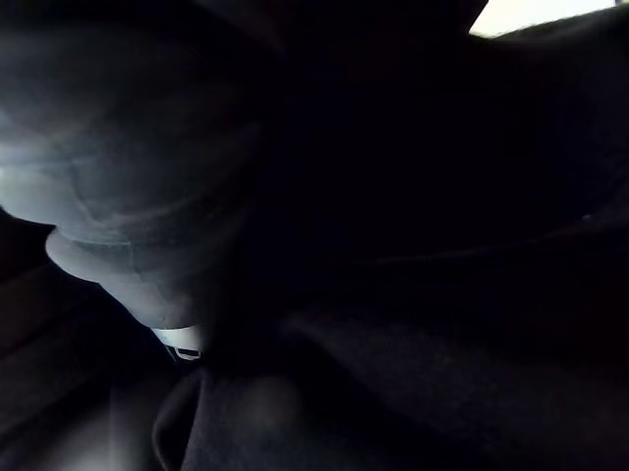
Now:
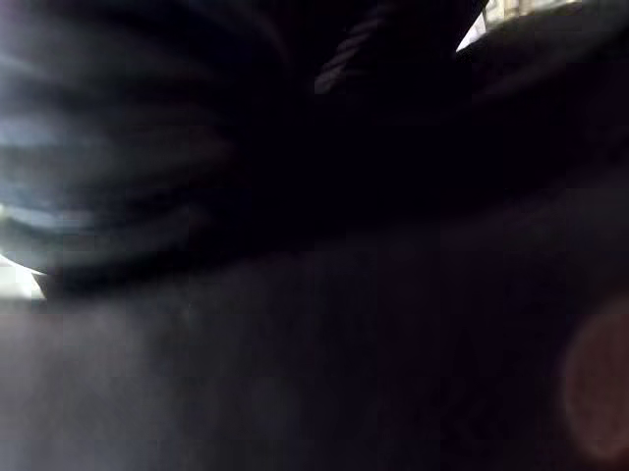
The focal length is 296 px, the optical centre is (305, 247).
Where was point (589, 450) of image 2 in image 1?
on the gripper
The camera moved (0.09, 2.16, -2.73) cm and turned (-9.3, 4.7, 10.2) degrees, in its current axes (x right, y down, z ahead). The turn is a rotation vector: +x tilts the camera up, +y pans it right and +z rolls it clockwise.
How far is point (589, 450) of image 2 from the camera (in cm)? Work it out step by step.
In image 1: it moves with the camera, so can't triangulate
Estimated depth ≈ 3.1 cm
